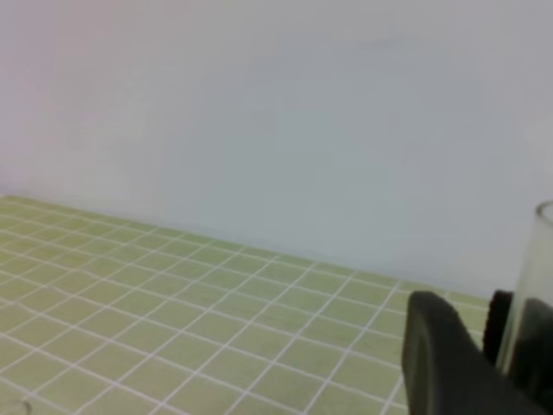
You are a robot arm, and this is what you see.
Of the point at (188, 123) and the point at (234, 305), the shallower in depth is the point at (234, 305).
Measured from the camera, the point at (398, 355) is 426 mm away.
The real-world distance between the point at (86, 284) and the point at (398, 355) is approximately 331 mm.
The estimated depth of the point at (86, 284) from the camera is 564 mm.
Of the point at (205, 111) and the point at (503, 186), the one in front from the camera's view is the point at (503, 186).
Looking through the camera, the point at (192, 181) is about 660 mm away.
